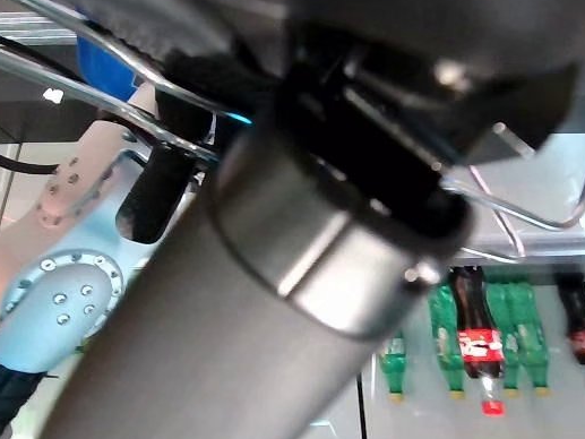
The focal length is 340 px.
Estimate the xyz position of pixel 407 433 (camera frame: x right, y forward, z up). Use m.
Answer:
(0.231, 0.651, -0.432)

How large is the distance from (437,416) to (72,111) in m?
1.03

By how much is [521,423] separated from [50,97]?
119.4 cm

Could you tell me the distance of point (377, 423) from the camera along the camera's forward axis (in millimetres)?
665

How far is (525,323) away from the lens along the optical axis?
26.13 inches

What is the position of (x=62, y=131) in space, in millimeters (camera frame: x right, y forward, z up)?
(-557, 863, 211)

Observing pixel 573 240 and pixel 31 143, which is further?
pixel 31 143

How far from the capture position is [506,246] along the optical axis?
0.51 m

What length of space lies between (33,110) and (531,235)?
103.2 cm

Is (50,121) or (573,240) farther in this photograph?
(50,121)

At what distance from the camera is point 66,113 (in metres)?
0.81

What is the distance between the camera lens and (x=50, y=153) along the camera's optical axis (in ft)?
2.88

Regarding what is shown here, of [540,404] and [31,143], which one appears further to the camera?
[31,143]

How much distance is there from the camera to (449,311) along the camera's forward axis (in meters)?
0.69

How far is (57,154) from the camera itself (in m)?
0.88

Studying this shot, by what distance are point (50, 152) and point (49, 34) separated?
327mm

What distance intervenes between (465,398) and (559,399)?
19.6 centimetres

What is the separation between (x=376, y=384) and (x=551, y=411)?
36.0 centimetres

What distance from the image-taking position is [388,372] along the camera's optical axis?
678 mm

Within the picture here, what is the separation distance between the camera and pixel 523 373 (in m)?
0.67

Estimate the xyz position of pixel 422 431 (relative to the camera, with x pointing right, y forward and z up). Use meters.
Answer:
(0.261, 0.650, -0.428)
